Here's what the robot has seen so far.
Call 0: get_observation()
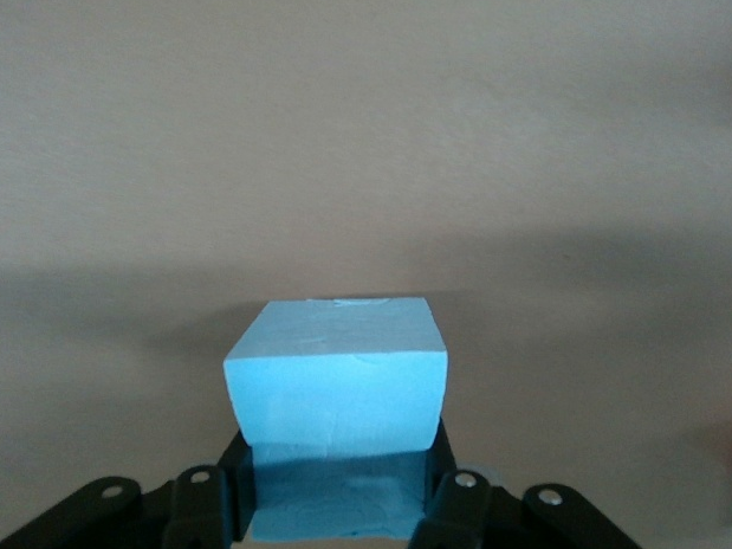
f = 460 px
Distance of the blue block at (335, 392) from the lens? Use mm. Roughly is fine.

~125 mm.

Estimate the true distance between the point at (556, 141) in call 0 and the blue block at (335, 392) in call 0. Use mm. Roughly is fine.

~167 mm.

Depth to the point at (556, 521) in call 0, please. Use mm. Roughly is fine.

~97 mm.

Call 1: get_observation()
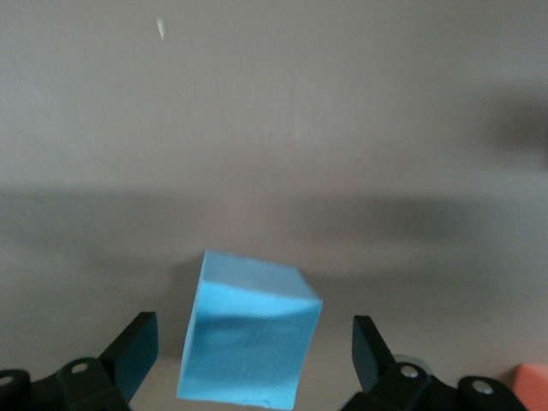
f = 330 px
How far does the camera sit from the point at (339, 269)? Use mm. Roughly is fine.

~228 mm.

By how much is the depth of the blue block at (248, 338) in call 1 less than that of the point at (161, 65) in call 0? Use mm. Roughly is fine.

37 mm.

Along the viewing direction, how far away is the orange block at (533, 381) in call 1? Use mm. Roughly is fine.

~259 mm.

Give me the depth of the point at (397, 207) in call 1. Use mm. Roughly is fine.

~231 mm.

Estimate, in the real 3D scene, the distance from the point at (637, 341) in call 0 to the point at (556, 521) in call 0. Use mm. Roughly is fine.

~173 mm.

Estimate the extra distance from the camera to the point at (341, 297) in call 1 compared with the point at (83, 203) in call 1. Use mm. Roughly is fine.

~37 mm.

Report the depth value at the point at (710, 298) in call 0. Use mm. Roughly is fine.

~238 mm.

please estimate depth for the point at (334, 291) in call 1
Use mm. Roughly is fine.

~228 mm.

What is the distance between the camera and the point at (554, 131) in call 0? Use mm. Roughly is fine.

~218 mm.

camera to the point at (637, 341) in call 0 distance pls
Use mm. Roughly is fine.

~236 mm.

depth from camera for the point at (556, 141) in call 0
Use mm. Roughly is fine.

~218 mm.

